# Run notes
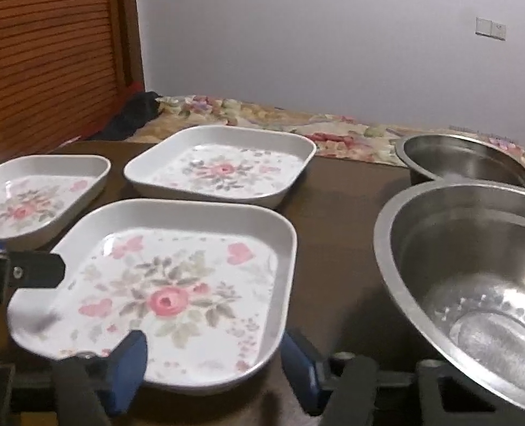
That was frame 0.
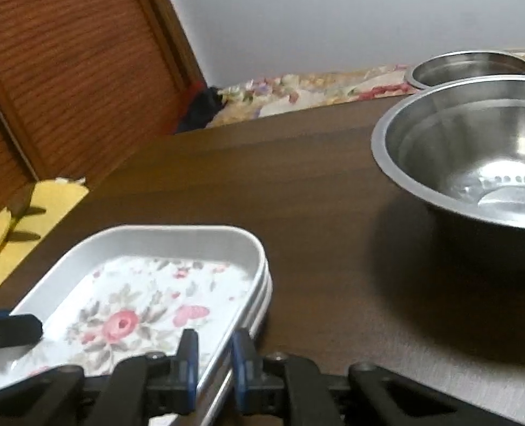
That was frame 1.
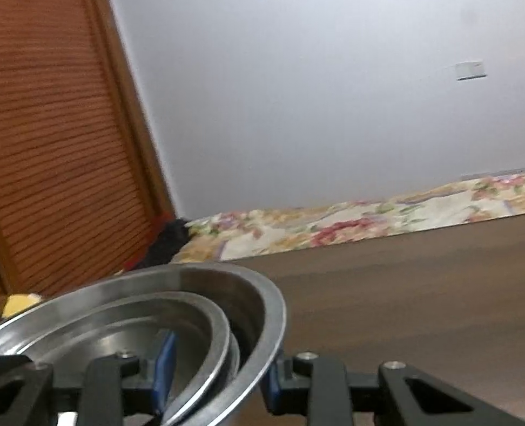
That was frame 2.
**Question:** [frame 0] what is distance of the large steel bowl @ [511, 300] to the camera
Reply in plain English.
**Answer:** That's 224 mm.

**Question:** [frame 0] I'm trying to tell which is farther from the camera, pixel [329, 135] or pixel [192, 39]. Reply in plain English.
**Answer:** Looks like pixel [192, 39].

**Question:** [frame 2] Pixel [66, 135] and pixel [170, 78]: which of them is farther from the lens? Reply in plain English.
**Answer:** It would be pixel [170, 78].

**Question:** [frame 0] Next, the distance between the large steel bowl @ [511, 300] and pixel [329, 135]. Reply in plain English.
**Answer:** Approximately 1114 mm.

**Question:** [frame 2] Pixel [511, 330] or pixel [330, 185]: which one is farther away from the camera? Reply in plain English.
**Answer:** Pixel [330, 185] sits farther back.

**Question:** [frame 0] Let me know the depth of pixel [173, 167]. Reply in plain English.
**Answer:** Around 373 mm.

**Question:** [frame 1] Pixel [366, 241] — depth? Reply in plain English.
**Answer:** Around 241 mm.

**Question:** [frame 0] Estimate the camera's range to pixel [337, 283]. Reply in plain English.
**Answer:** Somewhere near 244 mm.

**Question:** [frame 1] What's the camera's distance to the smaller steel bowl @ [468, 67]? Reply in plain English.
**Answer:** Somewhere near 344 mm.

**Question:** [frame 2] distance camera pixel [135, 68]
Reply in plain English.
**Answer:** I'd estimate 2405 mm.

